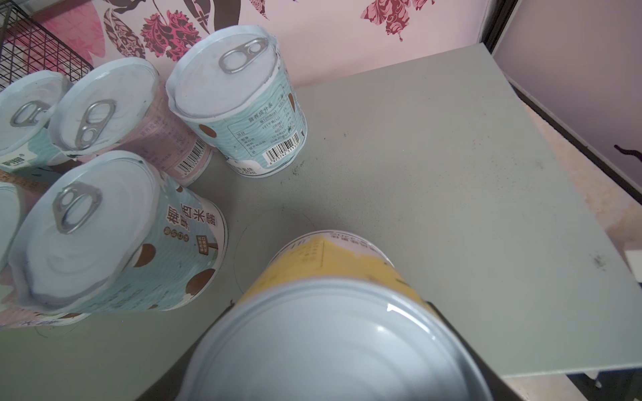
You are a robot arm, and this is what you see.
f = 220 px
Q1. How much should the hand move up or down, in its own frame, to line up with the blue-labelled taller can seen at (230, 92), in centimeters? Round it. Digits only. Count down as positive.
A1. -8

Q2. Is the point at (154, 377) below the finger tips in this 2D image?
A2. yes

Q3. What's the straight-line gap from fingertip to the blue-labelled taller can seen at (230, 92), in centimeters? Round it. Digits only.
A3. 12

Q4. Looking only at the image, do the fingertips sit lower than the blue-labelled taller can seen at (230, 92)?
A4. yes

